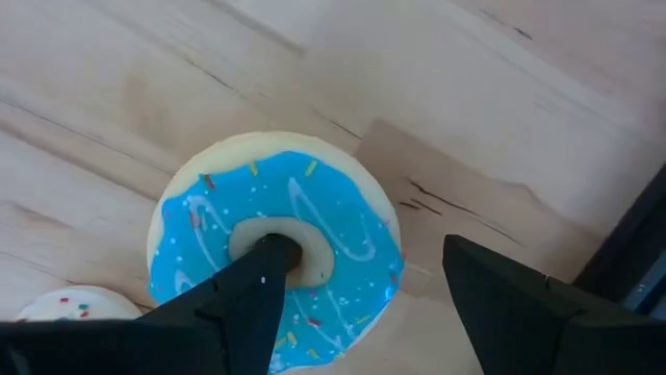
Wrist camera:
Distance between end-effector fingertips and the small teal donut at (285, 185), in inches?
1.4 inches
